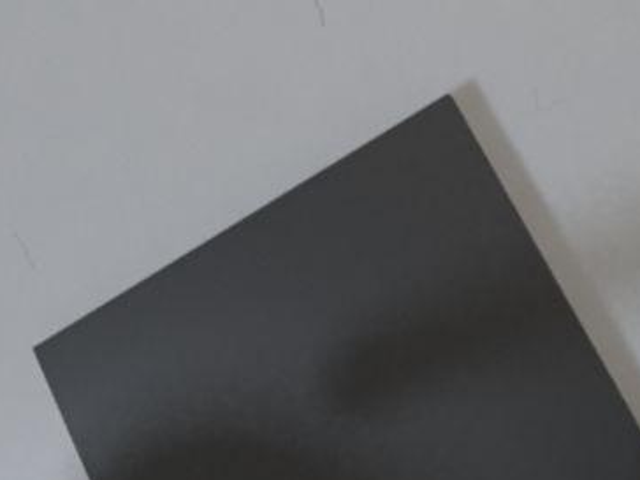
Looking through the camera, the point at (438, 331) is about 0.127 m away.
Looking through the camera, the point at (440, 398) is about 0.128 m away.
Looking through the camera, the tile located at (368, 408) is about 0.132 m away.
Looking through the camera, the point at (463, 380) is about 0.126 m away.
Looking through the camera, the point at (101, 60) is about 0.156 m away.
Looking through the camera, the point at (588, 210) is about 0.122 m away.
